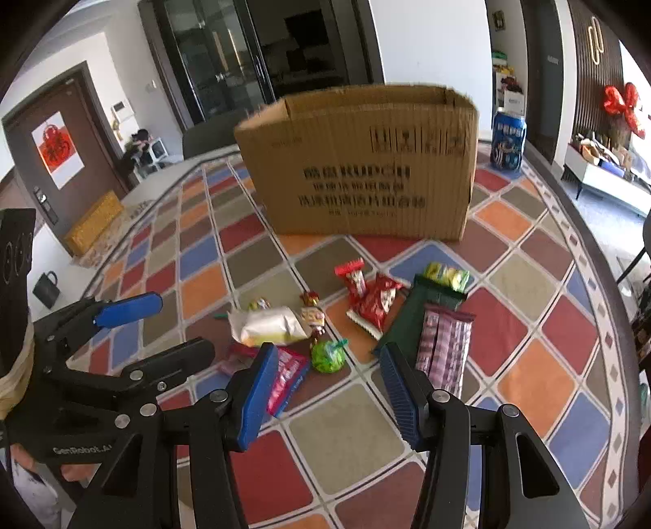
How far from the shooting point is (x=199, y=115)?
1458 millimetres

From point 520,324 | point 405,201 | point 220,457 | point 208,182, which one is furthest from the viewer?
point 208,182

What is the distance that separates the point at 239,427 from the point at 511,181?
0.46 m

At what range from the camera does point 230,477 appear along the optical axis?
4.6cm

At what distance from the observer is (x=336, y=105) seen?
0.28 m

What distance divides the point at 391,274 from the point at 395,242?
0.152 ft

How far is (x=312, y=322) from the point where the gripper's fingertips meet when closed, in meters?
0.08

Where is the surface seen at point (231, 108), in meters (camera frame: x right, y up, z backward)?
(-0.714, 1.256, -1.416)

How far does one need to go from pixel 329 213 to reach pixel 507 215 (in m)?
0.24

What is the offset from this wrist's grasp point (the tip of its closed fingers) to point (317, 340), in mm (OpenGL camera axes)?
(-11, -12, -69)

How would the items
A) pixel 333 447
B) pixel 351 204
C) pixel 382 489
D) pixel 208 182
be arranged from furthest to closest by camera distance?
1. pixel 208 182
2. pixel 351 204
3. pixel 333 447
4. pixel 382 489

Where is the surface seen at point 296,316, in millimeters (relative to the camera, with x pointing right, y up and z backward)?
(-29, -33, -224)

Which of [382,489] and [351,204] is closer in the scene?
[382,489]

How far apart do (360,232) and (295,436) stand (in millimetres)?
217

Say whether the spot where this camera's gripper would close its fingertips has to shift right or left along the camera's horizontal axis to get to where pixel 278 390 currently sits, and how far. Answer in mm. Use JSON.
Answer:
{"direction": "left", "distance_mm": 40}

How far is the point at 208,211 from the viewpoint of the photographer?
0.42 m

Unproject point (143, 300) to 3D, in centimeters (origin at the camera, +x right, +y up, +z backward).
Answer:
(-14.3, -1.6, -15.5)

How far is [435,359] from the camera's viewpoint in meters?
0.16

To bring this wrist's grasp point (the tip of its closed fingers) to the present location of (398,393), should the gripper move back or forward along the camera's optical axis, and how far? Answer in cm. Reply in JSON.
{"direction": "back", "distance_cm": 4.2}

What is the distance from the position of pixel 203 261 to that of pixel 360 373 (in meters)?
0.26

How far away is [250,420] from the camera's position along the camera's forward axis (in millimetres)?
72

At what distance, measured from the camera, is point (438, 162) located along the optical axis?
0.18 meters

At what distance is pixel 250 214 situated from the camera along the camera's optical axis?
0.37 metres

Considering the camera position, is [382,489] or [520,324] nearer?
[382,489]

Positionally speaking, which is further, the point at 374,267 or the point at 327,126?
the point at 374,267

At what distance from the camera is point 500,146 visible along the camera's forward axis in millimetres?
307

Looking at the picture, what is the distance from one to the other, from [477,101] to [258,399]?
1528 mm
